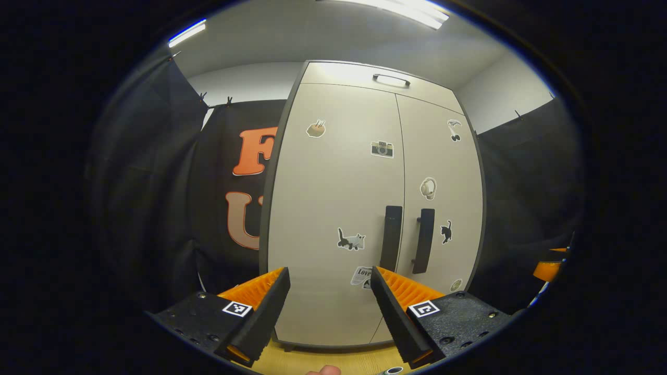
Operator: Locate a beige two-door cabinet and estimate the distance from the camera (inches).
Robot: (333, 209), 11.4 inches
